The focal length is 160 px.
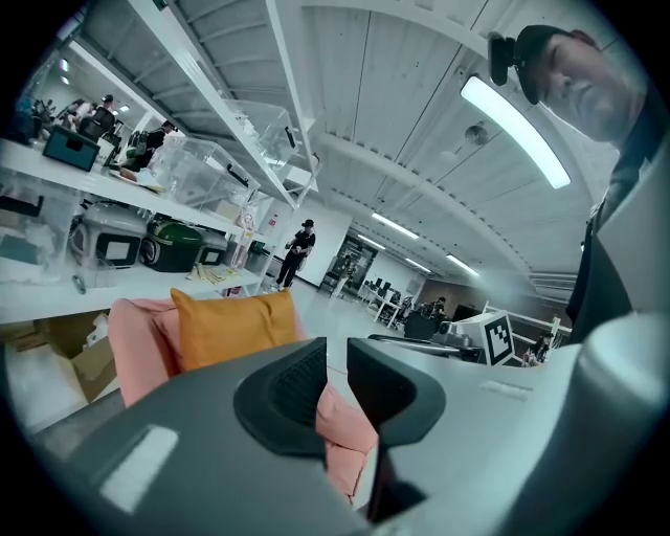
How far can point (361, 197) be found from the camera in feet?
12.565

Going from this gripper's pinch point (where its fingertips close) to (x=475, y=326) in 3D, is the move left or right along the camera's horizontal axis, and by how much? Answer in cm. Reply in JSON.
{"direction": "right", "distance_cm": 15.6}

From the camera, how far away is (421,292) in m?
4.896

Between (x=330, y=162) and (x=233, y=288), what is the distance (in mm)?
2884

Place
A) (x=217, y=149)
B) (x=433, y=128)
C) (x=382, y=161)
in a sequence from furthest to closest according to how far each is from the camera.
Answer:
(x=382, y=161) > (x=433, y=128) > (x=217, y=149)

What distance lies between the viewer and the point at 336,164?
291.6 cm

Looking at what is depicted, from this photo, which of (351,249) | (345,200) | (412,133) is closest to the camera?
(412,133)

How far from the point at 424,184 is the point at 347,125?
57.92 inches

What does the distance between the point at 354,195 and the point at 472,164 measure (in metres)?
2.839

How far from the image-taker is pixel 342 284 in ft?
15.348

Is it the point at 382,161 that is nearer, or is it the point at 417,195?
the point at 382,161

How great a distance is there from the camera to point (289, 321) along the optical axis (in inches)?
18.19

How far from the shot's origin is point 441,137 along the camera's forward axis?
134.6 centimetres

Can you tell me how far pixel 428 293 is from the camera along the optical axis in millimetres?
4744

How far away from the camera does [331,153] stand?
8.515 feet

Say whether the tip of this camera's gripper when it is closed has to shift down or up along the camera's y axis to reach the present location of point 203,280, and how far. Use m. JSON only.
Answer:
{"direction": "down", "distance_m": 0.058}

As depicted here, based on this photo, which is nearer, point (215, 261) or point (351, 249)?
point (215, 261)

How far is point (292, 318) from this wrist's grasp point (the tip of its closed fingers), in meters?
0.423

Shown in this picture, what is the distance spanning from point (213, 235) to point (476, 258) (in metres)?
5.288

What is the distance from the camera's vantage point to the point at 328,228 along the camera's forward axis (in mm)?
4625

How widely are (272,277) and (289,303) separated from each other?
2.911m

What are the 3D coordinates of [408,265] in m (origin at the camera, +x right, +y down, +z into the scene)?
(2.259, 0.087, 4.754)

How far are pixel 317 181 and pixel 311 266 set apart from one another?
7.977ft

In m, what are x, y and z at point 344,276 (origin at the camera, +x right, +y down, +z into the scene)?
(0.225, 0.427, 4.702)

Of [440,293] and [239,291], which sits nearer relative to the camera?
[239,291]

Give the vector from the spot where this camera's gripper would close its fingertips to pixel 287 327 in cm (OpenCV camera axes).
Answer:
(-15.9, 14.2, 33.6)

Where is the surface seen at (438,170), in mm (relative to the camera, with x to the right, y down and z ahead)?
(1428, -1317, 1832)
